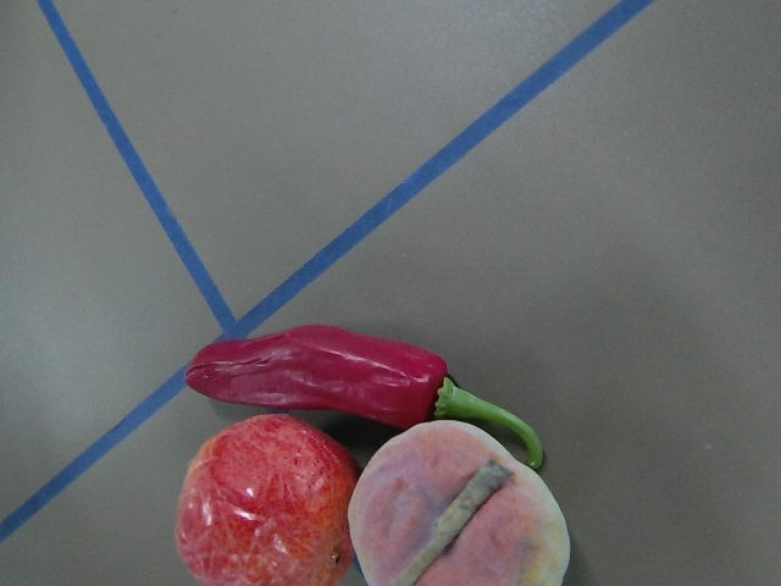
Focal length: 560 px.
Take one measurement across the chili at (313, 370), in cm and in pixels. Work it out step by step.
True size ≈ 15.5 cm
Edge pixels: (205, 347), (513, 414)
Size in the image = sqrt((513 - 205)^2 + (414 - 347)^2) = 315 px
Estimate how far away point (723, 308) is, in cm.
22.7
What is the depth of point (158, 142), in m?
0.34
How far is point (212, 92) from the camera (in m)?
0.33
